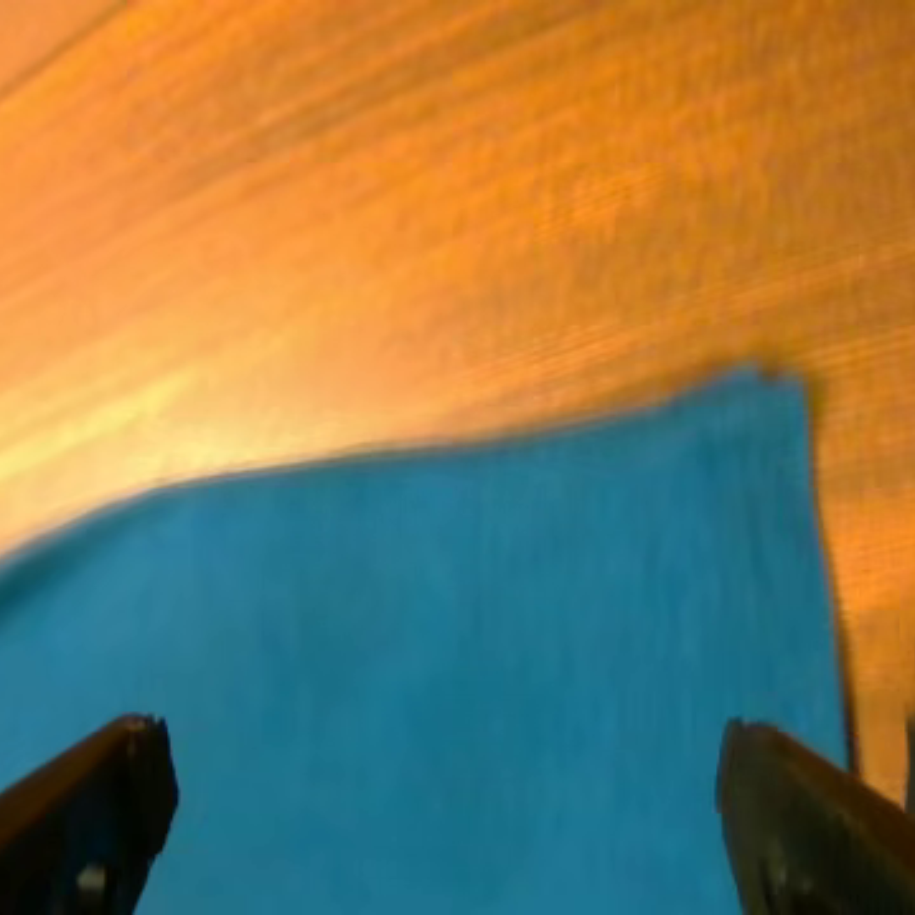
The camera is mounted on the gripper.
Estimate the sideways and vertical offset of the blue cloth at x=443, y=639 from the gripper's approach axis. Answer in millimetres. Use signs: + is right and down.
(-1, 94)
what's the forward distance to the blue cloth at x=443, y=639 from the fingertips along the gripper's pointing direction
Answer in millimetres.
147
